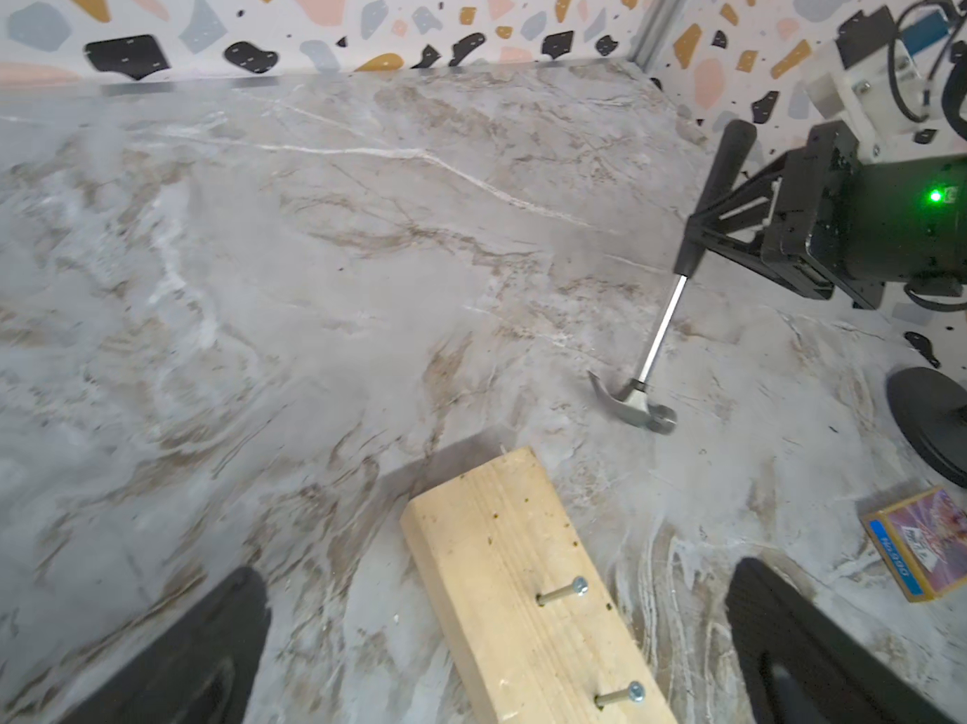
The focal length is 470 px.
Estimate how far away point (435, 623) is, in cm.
25.8
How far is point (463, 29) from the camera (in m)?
0.57
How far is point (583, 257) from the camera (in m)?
0.45
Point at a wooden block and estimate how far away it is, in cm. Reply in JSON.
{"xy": [492, 538], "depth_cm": 25.1}
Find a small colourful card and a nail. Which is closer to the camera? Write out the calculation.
Small colourful card: at (932, 546), depth ≈ 35.8 cm
Nail: at (576, 588), depth ≈ 24.2 cm
Depths: 24.2 < 35.8
Answer: nail
